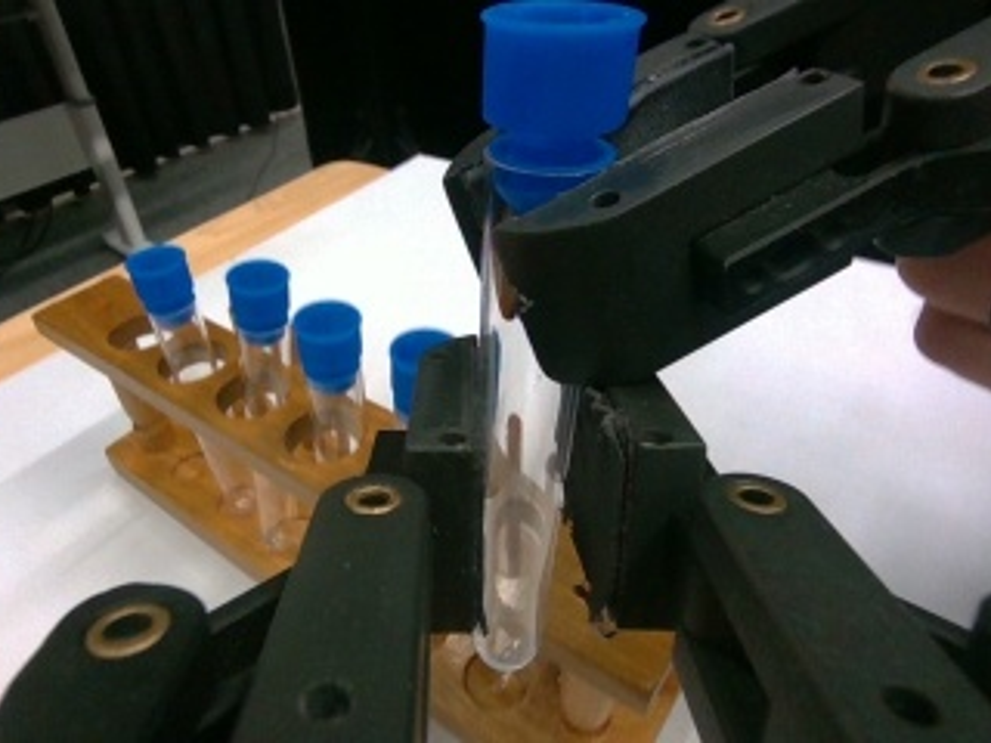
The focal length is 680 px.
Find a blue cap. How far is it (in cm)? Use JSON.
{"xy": [326, 320], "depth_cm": 16.1}
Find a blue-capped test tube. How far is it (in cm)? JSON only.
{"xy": [558, 44], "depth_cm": 5.8}
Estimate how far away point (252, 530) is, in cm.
25.0
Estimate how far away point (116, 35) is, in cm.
198.3
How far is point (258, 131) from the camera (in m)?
2.473
